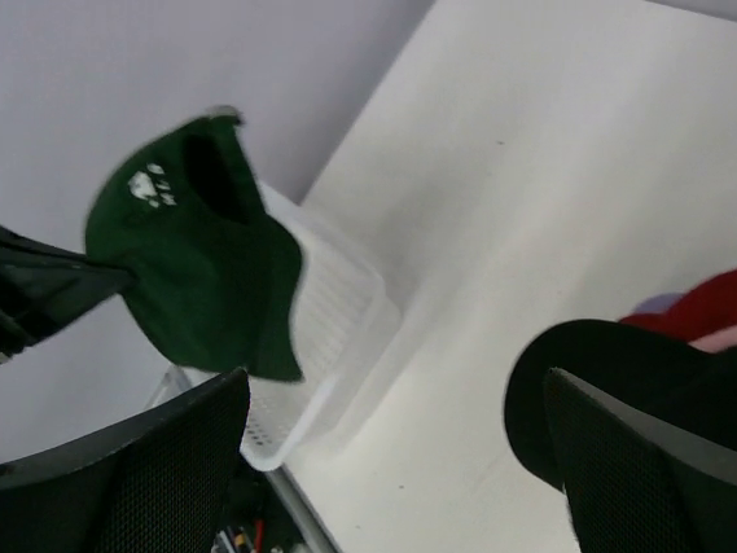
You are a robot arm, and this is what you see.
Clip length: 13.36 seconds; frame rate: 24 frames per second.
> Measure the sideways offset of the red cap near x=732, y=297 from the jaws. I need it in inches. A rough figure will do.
right by 7
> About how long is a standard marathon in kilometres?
About 42 kilometres
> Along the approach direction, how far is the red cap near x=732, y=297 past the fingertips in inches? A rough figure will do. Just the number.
3
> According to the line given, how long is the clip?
The clip is 13.36 seconds long.
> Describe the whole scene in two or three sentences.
A dark green fabric item that looks like a cap, with a small white design, is held up in front of a white basket on a pale surface. On the right lie a black fabric item and some red, pink and purple items. Two dark gripper fingers show at the bottom corners.
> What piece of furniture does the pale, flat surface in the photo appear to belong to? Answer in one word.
Table
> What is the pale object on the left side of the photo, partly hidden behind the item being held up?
It is a white plastic basket.
